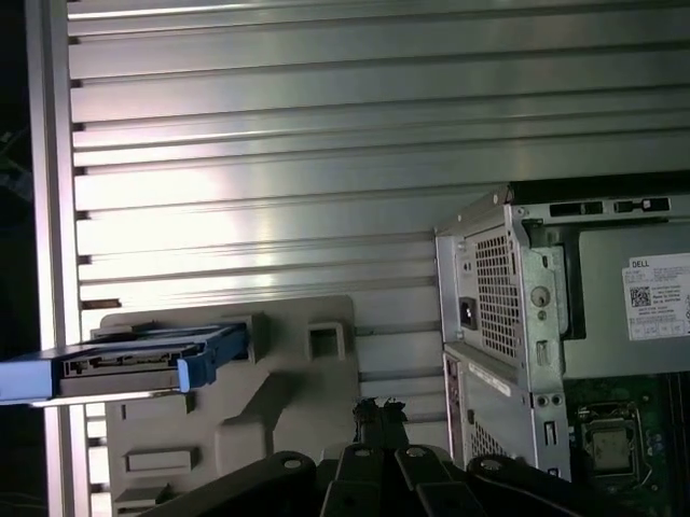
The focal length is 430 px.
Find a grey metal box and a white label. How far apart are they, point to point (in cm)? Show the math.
Grey metal box: pixel (631, 347), depth ≈ 21.8 cm
White label: pixel (661, 282), depth ≈ 21.9 cm
Offset across the image ≈ 3.7 cm
Depth offset = 21.9 - 21.8 = 0.1 cm
Total distance = √(offset across the image² + depth offset²) = √(3.7² + 0.1²) = 3.7 cm
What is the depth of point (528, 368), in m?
0.202
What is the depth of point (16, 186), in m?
1.165
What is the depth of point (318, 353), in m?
0.354
